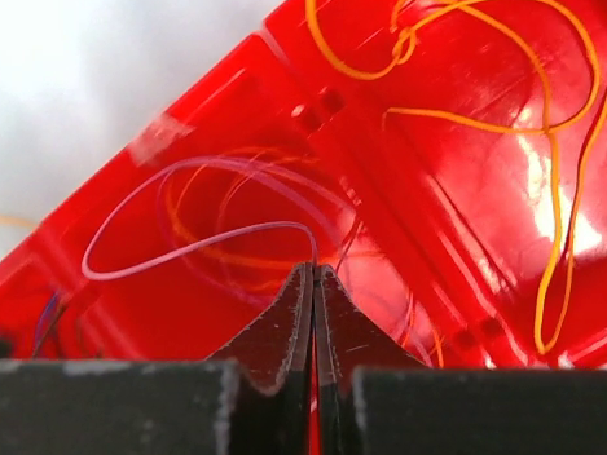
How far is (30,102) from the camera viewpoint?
0.284m

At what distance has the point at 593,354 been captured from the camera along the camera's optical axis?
0.187 metres

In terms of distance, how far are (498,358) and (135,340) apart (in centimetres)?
13.5

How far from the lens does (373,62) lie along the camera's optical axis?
8.83 inches

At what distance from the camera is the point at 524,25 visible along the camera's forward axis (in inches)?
8.16

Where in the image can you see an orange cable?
(407, 34)

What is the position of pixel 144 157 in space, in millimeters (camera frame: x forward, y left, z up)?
(182, 57, 25)

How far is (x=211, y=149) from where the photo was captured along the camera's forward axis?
0.193 metres

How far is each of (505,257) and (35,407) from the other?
22.4cm

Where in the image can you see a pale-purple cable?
(183, 248)

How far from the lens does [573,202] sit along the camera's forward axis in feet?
0.708

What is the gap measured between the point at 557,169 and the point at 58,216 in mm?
207

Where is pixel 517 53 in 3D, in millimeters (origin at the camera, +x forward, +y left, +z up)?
(210, -91, 74)

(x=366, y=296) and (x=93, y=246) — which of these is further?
(x=366, y=296)

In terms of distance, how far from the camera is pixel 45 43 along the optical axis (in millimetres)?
274

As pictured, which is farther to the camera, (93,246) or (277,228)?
(277,228)

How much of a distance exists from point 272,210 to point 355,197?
0.304 feet

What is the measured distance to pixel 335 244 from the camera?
0.816 ft

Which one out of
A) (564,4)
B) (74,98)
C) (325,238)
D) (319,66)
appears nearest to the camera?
(319,66)
